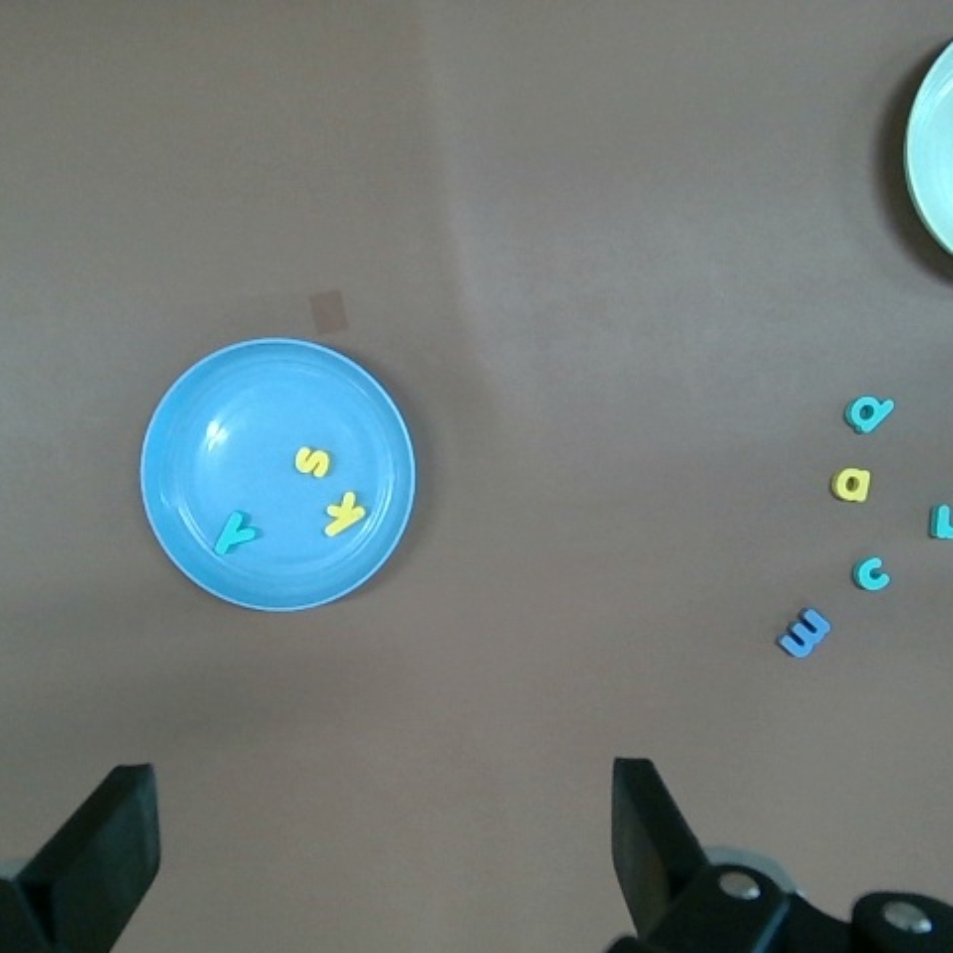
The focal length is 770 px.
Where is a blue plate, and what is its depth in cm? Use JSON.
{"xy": [278, 445], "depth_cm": 57.2}
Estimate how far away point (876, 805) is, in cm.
61.0
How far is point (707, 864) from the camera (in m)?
0.12
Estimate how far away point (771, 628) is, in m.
0.60
